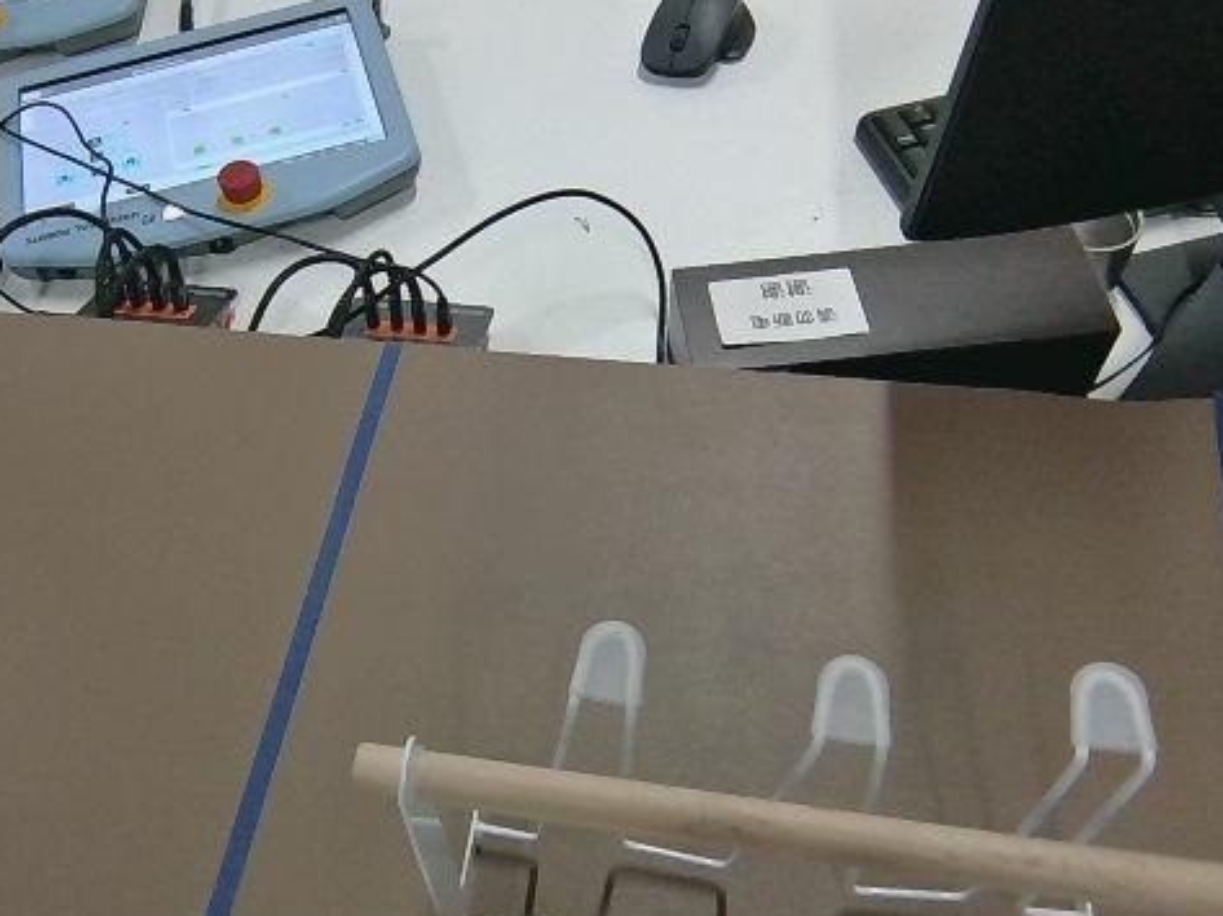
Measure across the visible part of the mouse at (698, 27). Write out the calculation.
True size ≈ 7.9 cm
Edge pixels: (650, 27), (753, 27)
Apparent size = 753 − 650 = 103 px
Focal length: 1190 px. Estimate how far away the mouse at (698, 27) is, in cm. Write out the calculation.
Distance from the camera = focal length × true size ÷ apparent size = 1190 × 7.9 ÷ 103 = 91.3 cm
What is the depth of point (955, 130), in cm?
53.1
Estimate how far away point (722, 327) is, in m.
0.662
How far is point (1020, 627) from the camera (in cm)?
50.8
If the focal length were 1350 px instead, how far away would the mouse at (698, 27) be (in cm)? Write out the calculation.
Distance from the camera = focal length × true size ÷ apparent size = 1350 × 7.9 ÷ 103 = 103.5 cm
